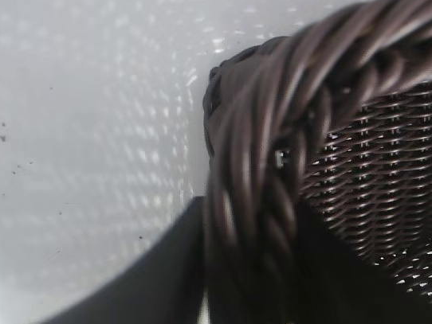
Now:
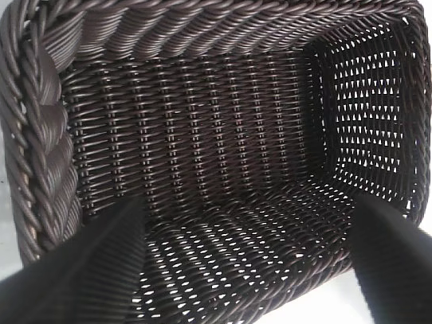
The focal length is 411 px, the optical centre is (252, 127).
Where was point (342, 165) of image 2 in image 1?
out of view
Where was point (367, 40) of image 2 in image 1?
out of view
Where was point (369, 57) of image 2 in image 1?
out of view
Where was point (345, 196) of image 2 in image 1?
out of view
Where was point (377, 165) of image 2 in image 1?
out of view
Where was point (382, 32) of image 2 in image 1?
out of view
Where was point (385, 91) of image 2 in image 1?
out of view
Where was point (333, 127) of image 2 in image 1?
out of view
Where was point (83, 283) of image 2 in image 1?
on the gripper
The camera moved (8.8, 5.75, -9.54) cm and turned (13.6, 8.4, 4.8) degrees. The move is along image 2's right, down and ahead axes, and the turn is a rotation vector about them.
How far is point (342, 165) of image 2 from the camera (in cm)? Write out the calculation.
In image 1: out of view, so can't triangulate
Estimated depth ≈ 36.3 cm
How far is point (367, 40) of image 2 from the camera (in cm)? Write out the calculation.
In image 1: out of view, so can't triangulate
Estimated depth ≈ 31.8 cm
